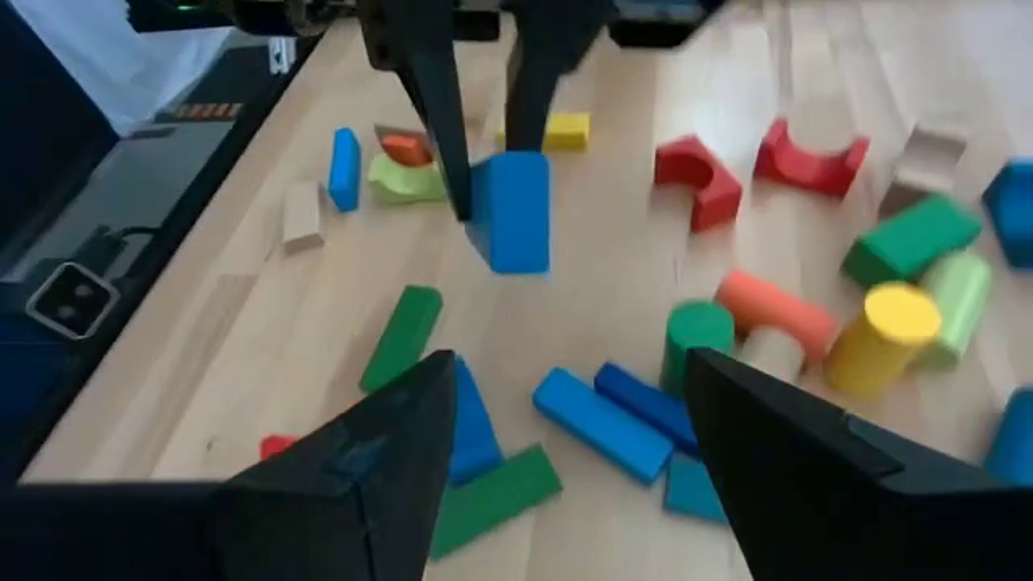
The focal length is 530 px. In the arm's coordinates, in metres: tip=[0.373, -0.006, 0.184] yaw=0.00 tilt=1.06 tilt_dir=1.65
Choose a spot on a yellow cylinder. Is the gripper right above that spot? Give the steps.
Yellow cylinder: at (880, 330)
Where the gripper would land: (589, 572)
Offset right in the image: about 0.139 m
Offset up in the image: about 0.079 m
Image right, in the arm's axes = (cos(yaw), sin(yaw)) = (cos(0.00), sin(0.00)) = (1.000, 0.000)
Image up, in the arm's axes = (-sin(yaw), cos(yaw)) = (0.000, 1.000)
Move = offset right * image right + offset up * image up = 0.139 * (1.000, 0.000) + 0.079 * (0.000, 1.000) = (0.139, 0.079) m
New position = tip + move = (0.373, -0.006) + (0.139, 0.079) = (0.512, 0.073) m
Length of the move = sqrt(0.139^2 + 0.079^2) = 0.160 m
Lined up (within 0.02 m)? 0.160 >= 0.02, so no
